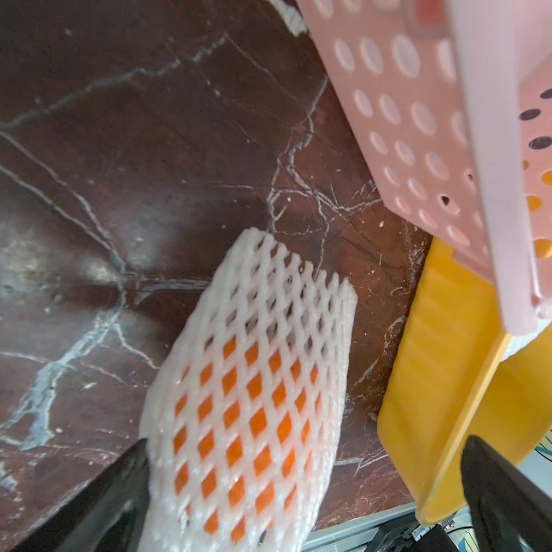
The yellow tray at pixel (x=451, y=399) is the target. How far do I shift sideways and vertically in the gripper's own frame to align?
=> right: 77 millimetres, down: 42 millimetres
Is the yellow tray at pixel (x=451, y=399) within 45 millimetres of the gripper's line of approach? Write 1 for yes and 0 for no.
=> 0
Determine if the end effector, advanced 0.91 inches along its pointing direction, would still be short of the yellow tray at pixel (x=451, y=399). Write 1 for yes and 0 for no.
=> 1
